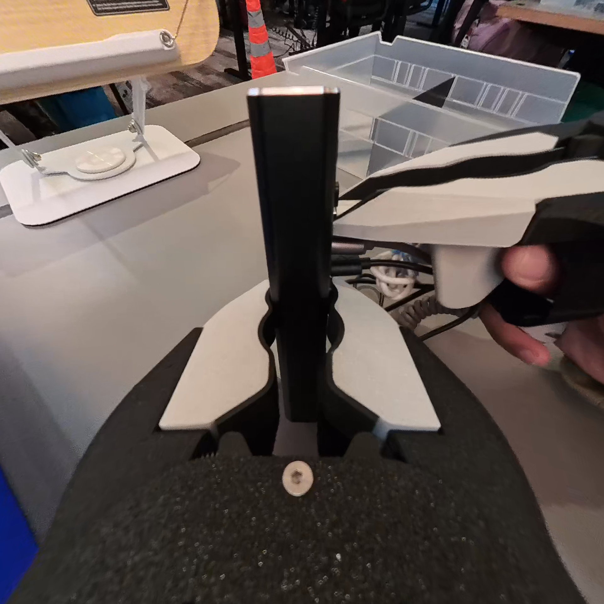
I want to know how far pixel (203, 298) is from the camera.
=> It's 236 millimeters away.
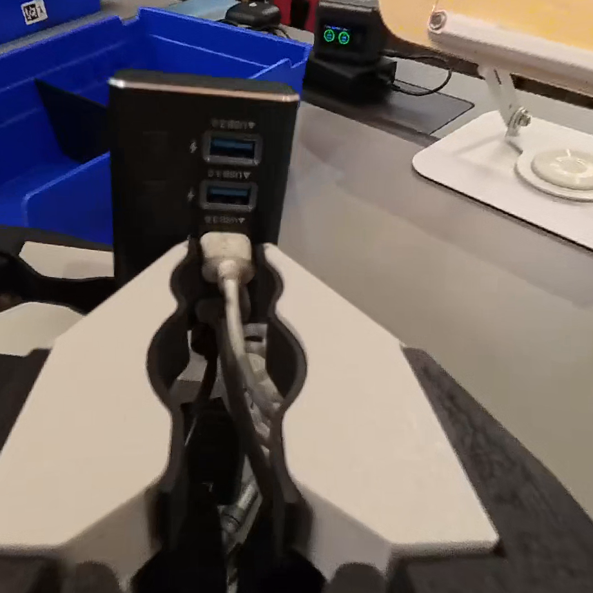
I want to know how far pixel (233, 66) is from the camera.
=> It's 483 millimeters away.
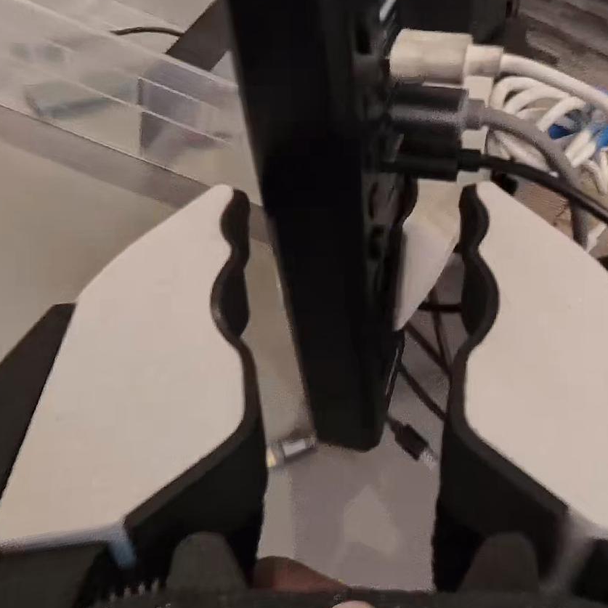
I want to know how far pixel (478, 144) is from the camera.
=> It's 171 millimeters away.
